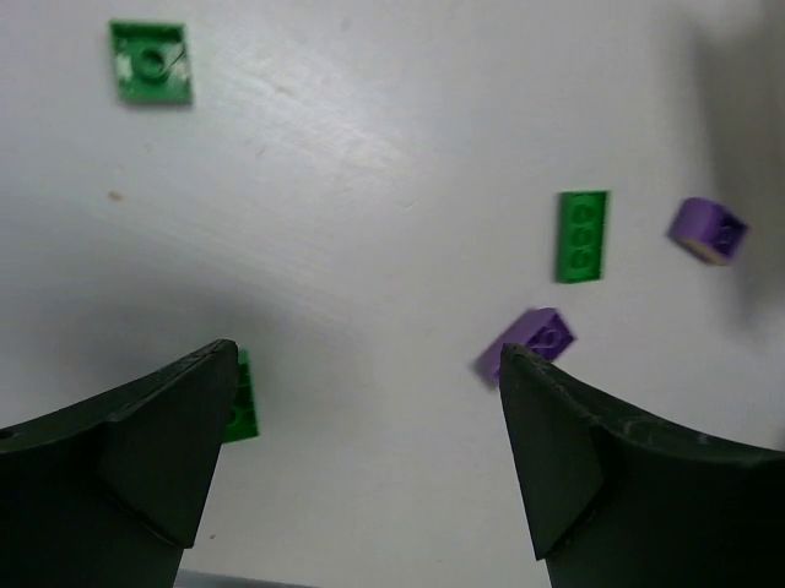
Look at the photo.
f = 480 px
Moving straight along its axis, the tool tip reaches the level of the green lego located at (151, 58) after 14.5 cm.
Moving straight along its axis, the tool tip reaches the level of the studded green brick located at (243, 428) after 3.4 cm.
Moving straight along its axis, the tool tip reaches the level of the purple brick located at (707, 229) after 18.6 cm.
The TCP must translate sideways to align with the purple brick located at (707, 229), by 24.6 cm to the right.
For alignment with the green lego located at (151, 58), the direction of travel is left.
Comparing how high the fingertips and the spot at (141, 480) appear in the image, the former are higher.
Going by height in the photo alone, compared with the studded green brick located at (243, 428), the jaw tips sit higher.
